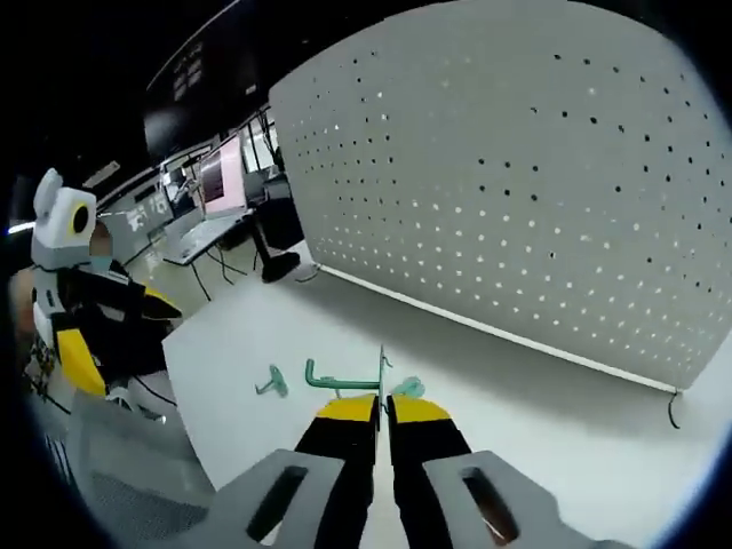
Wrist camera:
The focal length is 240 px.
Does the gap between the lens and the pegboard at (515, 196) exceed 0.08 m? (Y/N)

Y

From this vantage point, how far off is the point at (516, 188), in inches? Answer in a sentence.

Measured from the camera, the point at (516, 188) is 7.0 in away.

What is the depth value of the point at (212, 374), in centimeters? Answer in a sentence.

From the viewpoint of this photo, the point at (212, 374) is 28.8 cm away.

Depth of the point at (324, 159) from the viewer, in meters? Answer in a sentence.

The estimated depth of the point at (324, 159) from the camera is 0.311 m.

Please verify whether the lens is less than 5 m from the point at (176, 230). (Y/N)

Y

